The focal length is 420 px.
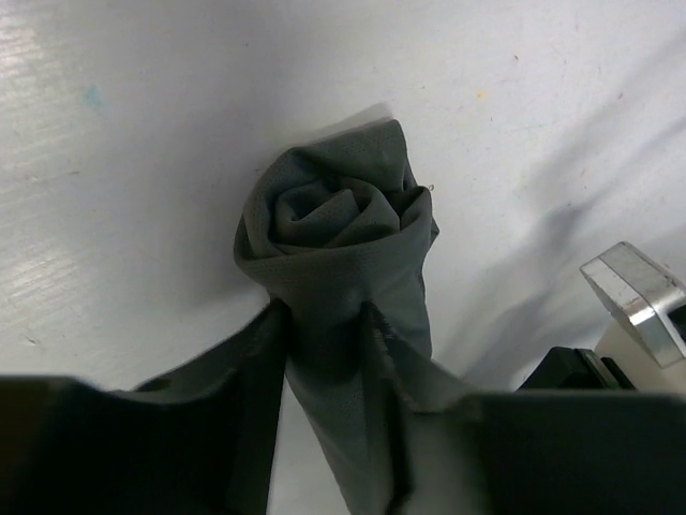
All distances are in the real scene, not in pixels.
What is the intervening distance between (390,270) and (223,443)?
0.287 feet

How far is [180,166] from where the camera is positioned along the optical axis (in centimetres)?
13.6

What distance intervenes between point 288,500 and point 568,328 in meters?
0.218

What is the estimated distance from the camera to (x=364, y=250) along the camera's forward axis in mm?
131

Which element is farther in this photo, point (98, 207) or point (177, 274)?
point (177, 274)

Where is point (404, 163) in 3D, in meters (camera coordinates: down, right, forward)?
(-0.038, 0.025, 0.164)

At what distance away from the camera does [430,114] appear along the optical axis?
6.72 inches

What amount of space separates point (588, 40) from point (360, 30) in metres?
0.121

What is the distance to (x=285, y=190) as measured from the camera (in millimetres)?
148

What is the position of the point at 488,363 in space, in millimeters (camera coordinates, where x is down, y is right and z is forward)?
(65, 93, 266)

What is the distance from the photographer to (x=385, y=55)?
15.2 cm

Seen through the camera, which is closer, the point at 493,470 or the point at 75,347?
the point at 493,470

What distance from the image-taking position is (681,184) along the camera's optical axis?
11.14 inches

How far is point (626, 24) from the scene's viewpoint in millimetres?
199

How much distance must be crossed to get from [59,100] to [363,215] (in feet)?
0.311

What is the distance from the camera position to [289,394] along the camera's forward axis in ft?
0.655

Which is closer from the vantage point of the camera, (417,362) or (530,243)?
(417,362)
